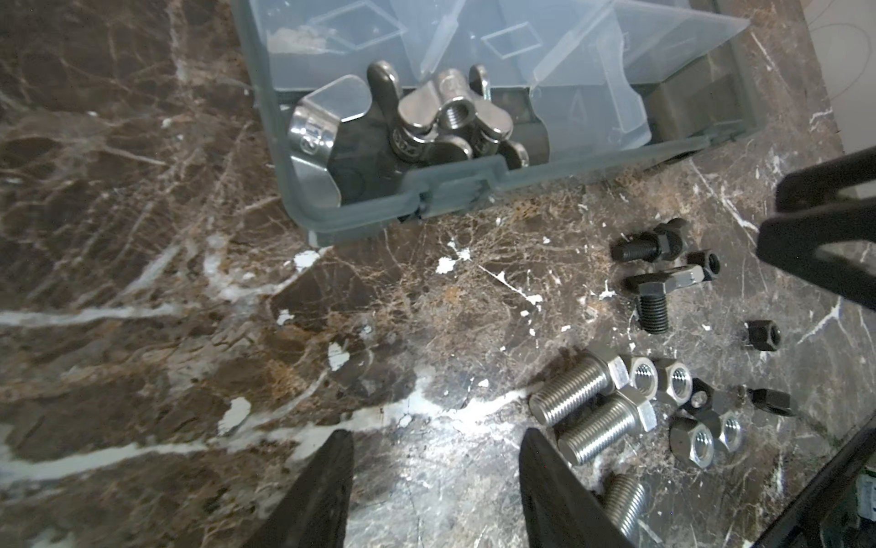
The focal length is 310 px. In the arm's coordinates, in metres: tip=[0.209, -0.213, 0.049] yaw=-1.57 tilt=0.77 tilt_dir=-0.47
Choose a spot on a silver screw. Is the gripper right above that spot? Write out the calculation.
Silver screw: pixel (625, 497)
Where the gripper would land: (395, 416)
Gap right in the picture ≈ 0.122 m
Gap up in the picture ≈ -0.046 m
Picture right, in the arm's axes = (cos(yaw), sin(yaw)) = (cos(-1.57), sin(-1.57)) = (0.001, -1.000)
Picture up, in the arm's axes = (-sin(yaw), cos(yaw)) = (1.000, 0.001)
Move = gap right × picture right + gap up × picture up = 0.122 × (0.001, -1.000) + (-0.046) × (1.000, 0.001) = (-0.046, -0.122) m
New position = tip + move = (0.209, -0.213) + (-0.046, -0.122) = (0.163, -0.335) m
Length of the move = √((-0.046)² + (-0.122)²) = 0.130 m
Lined up (within 0.02 m)? 0.130 ≥ 0.02, so no
